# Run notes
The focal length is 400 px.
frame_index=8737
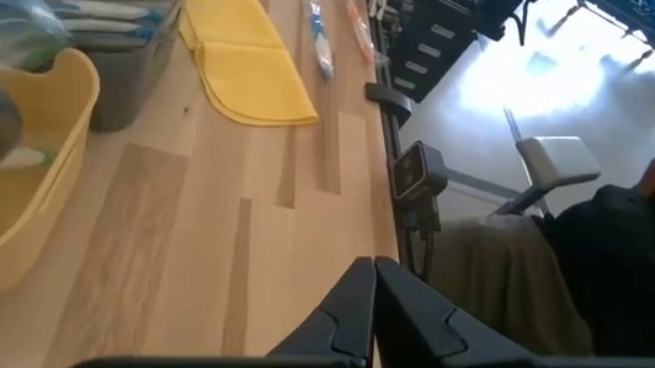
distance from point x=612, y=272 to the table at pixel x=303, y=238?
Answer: 0.507 m
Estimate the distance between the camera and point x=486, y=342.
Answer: 0.059 m
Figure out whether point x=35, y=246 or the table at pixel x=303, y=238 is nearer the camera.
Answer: Point x=35, y=246
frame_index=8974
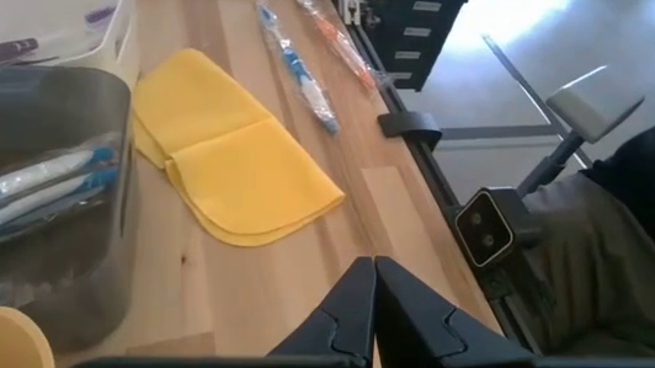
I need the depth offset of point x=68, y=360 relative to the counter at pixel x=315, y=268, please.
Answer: -0.060 m
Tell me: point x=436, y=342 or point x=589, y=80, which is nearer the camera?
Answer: Point x=436, y=342
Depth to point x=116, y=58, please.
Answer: 0.280 m
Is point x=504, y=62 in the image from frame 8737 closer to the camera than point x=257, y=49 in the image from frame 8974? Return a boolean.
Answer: False
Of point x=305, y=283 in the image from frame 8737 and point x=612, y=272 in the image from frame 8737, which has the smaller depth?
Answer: Point x=305, y=283 in the image from frame 8737
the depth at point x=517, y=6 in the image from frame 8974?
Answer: 2.806 m
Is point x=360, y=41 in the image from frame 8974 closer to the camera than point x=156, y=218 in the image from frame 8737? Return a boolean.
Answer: False
